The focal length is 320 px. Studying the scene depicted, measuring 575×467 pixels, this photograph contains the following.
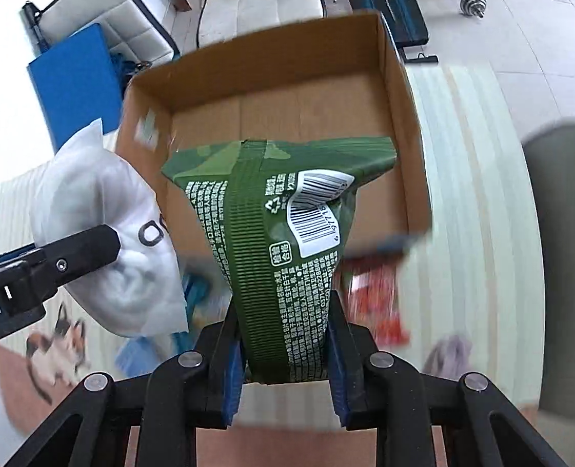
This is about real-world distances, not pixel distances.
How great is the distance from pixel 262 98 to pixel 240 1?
0.746 meters

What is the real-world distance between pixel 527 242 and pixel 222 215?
376 mm

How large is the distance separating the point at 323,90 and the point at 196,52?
17.1 cm

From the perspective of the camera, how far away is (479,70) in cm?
33.8

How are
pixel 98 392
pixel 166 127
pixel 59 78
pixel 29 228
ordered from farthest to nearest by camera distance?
pixel 59 78, pixel 29 228, pixel 166 127, pixel 98 392

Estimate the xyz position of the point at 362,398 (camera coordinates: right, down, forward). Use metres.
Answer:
(0.018, 0.040, 0.068)

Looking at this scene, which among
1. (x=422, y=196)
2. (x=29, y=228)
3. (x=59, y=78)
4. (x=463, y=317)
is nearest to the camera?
(x=422, y=196)

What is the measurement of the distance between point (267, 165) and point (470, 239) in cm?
32.2

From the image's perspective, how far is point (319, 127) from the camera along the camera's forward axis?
376 mm

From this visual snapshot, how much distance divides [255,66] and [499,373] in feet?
1.589

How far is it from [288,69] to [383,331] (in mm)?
332

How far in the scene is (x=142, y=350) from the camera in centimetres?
38.0

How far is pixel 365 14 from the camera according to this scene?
0.898 ft

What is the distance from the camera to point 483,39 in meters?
0.994

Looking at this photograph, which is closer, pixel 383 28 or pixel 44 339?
pixel 383 28

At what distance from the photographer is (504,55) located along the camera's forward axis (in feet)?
3.156

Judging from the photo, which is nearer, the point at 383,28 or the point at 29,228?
the point at 383,28

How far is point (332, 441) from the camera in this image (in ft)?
1.074

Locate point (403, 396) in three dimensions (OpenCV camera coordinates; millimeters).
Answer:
(27, 38, 63)

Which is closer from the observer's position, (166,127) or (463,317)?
(463,317)

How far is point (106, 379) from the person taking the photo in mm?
66

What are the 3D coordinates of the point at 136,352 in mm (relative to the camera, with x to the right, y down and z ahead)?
(-206, 166, 376)

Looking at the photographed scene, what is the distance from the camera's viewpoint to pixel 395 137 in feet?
1.140
